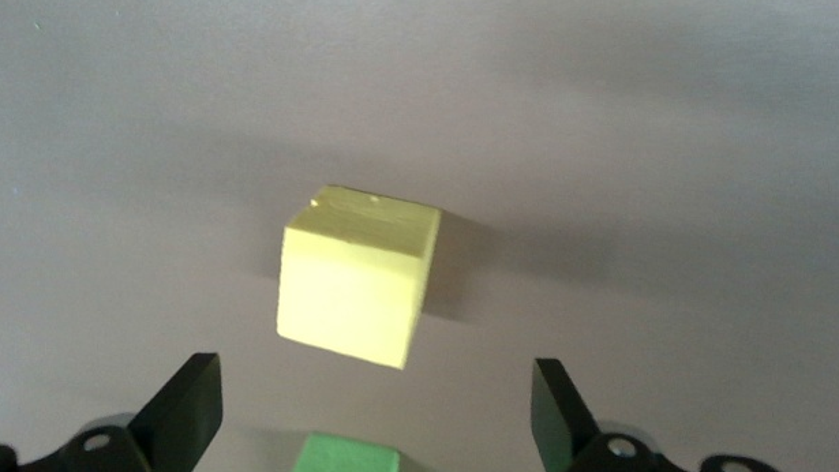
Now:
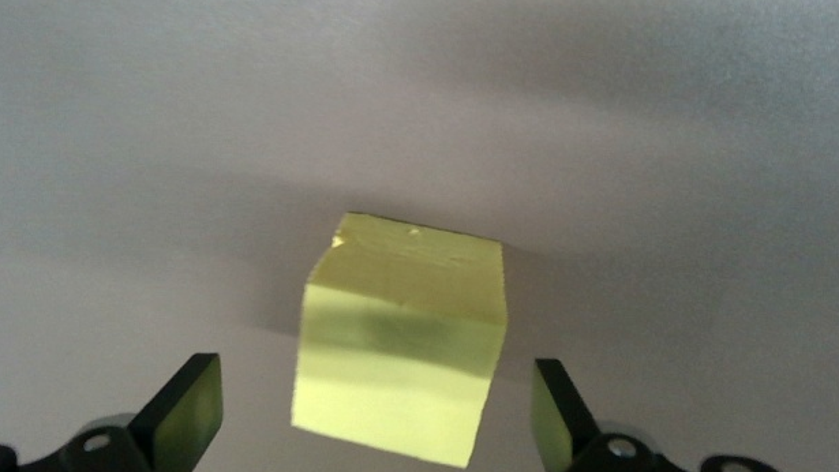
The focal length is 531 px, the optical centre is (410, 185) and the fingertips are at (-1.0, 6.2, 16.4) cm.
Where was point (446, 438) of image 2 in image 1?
[387, 345]
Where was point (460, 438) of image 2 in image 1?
[396, 345]
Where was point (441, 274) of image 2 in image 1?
[386, 227]
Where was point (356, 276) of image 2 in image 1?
[322, 224]
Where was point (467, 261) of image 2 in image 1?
[409, 220]
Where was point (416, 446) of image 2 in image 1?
[366, 351]
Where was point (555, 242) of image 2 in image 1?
[482, 209]
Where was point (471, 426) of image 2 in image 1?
[403, 335]
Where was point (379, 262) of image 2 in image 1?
[342, 217]
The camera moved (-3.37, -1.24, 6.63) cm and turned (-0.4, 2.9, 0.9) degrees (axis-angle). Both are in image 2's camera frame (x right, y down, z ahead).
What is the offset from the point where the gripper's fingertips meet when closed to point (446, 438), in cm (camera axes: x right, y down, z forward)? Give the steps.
In image 1: (387, 345)
Lens distortion: small
Without the rotation = (387, 345) rotated by (0.4, -2.9, -0.9) degrees = (363, 342)
Parallax in y = 342 - 438 = -96 px
Pixels from centre = 342 - 185 = 157 px
Depth = (focal length × move down - pixels from centre × move ahead) / parallax = (531 × (-1.24) - 157 × 6.63) / (-96) = (-658.44 - 1040.91) / (-96) = -1699.35 / (-96) = 17.7 cm
Right of the camera = (x - centre x) × depth / focal length = (446 - 410) × 17.7 / 531 = 1.2 cm
Down from the camera = (y - centre y) × depth / focal length = (438 - 185) × 17.7 / 531 = 8.4 cm
From the fingertips = (right, down, depth) - fingertips = (1.2, 8.4, 17.7) - (-1.0, 6.2, 16.4) = (2.2, 2.2, 1.3) cm
Would the fingertips close on that exact spot? no
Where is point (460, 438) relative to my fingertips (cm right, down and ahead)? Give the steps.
In image 1: (396, 345)
Lens distortion: small
Without the rotation = (396, 345) rotated by (0.4, -2.9, -0.9) degrees = (372, 342)
Parallax in y = 342 - 438 = -96 px
Pixels from centre = 342 - 185 = 157 px
Depth = (focal length × move down - pixels from centre × move ahead) / parallax = (531 × (-1.24) - 157 × 6.63) / (-96) = (-658.44 - 1040.91) / (-96) = -1699.35 / (-96) = 17.7 cm
Right of the camera = (x - centre x) × depth / focal length = (460 - 410) × 17.7 / 531 = 1.7 cm
Down from the camera = (y - centre y) × depth / focal length = (438 - 185) × 17.7 / 531 = 8.4 cm
From the fingertips = (right, down, depth) - fingertips = (1.7, 8.4, 17.7) - (-1.0, 6.2, 16.4) = (2.7, 2.2, 1.3) cm
Would the fingertips close on that exact spot? no
